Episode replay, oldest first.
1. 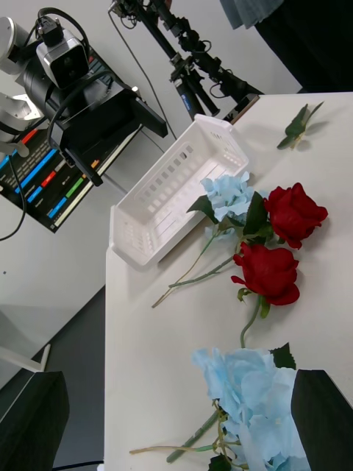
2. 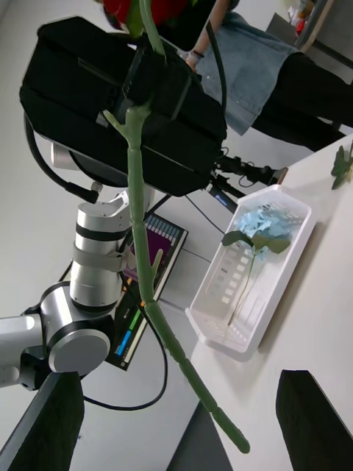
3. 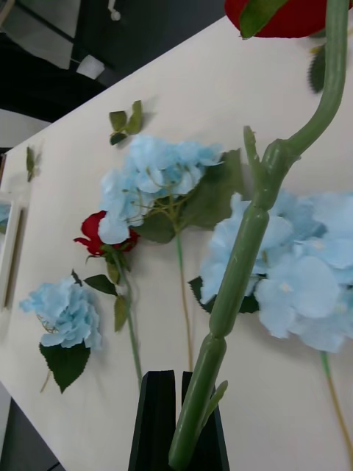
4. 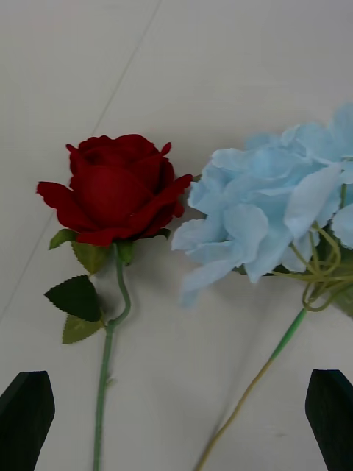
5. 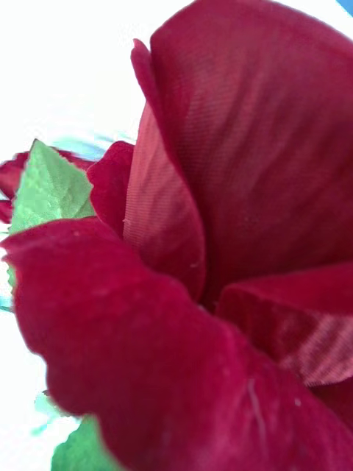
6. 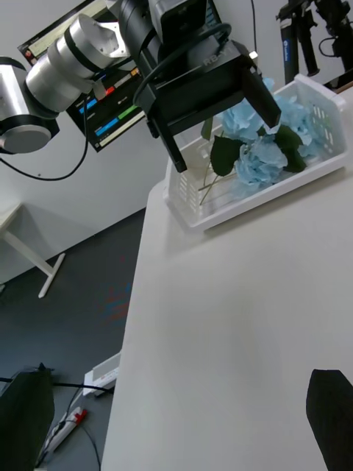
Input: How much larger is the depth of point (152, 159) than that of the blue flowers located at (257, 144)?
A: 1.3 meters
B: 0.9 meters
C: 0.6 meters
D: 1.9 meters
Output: D
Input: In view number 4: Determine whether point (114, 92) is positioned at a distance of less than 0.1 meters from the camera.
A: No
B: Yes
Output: A
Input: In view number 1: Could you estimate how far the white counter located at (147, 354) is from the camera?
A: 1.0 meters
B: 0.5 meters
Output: B
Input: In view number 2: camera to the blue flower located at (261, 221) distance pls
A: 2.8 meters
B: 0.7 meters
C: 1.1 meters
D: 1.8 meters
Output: B
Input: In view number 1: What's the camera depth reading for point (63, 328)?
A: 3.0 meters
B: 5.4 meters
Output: A
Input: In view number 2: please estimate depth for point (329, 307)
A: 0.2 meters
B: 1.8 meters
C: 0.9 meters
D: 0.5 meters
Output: D
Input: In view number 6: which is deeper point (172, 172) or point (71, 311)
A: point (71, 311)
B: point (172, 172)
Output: A
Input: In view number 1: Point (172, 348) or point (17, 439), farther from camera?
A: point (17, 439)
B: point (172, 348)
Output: B
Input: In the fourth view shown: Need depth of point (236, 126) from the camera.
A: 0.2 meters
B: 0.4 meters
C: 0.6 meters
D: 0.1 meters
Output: A
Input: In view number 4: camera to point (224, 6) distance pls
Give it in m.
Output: 0.2 meters
